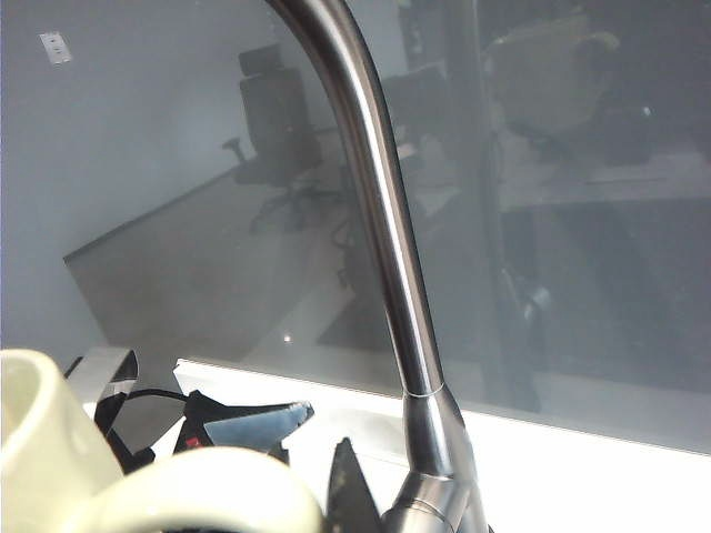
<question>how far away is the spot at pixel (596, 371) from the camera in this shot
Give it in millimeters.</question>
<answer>311</answer>
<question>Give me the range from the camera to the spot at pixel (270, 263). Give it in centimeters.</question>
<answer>39.2</answer>
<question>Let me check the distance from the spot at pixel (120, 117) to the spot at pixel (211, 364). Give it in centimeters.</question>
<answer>24.3</answer>
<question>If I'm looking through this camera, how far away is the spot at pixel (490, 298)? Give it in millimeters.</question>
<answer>319</answer>
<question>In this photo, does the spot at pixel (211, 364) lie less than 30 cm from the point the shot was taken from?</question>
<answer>no</answer>
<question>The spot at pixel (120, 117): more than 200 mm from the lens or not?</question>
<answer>yes</answer>
